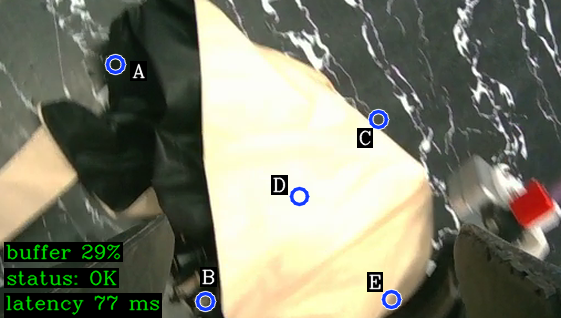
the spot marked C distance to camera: 0.376 meters
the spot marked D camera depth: 0.246 meters
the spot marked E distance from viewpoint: 0.290 meters
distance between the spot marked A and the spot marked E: 0.213 meters
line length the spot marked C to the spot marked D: 0.156 meters
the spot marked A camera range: 0.275 meters
